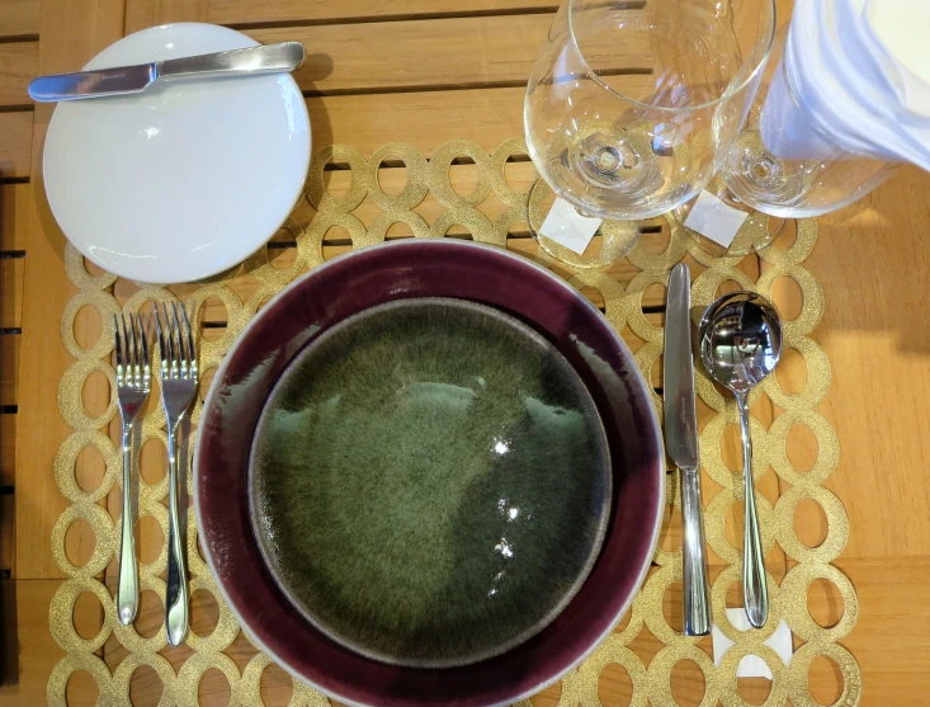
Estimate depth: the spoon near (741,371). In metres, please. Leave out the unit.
0.504
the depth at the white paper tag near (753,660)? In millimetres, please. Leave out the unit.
496
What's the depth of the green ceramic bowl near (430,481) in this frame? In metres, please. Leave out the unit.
0.463
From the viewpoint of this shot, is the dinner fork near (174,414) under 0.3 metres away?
nope
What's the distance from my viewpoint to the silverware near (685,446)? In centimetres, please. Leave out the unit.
49.1
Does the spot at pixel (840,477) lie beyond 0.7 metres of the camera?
nope
